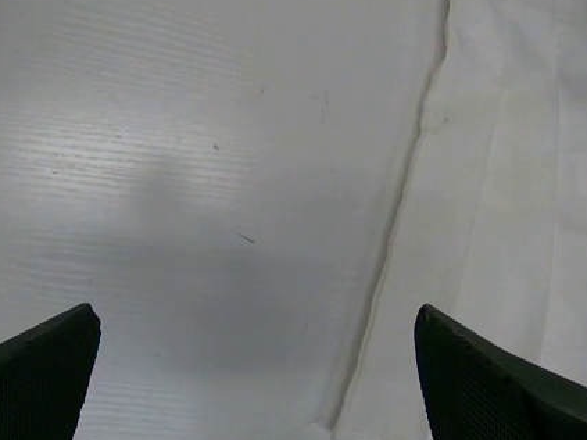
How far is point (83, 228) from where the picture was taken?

around 31.1 cm

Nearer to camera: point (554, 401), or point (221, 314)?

point (554, 401)

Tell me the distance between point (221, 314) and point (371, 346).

around 10.2 cm

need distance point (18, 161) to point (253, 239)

around 14.1 cm

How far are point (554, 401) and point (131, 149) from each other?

around 27.8 cm

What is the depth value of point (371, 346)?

around 35.7 cm

